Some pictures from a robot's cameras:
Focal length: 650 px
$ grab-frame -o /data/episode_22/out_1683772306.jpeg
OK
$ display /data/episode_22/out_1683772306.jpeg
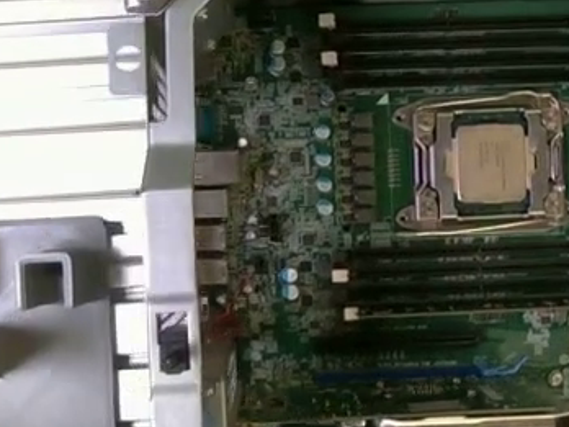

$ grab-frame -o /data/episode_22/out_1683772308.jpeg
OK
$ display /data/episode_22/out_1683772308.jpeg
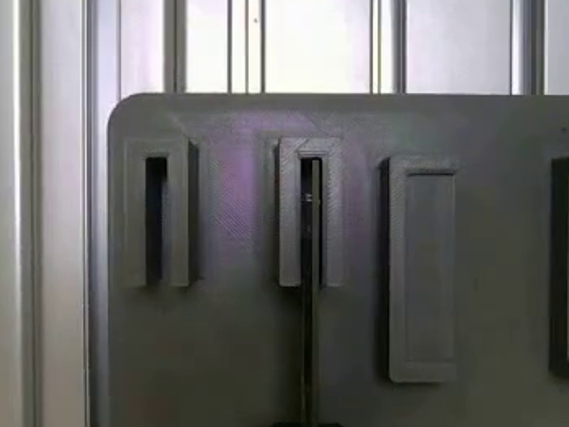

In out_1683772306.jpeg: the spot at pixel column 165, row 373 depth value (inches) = 8.1
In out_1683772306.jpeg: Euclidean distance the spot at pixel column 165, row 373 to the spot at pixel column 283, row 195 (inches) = 6.7
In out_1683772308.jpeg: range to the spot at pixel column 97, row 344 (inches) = 6.9
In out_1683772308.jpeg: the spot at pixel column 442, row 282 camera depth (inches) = 6.6
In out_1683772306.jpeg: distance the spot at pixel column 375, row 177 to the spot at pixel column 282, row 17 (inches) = 4.1
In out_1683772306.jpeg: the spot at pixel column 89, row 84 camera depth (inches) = 14.9
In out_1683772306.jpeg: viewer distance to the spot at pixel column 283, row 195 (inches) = 14.1
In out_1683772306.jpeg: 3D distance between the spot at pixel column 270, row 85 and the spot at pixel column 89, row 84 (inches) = 4.3
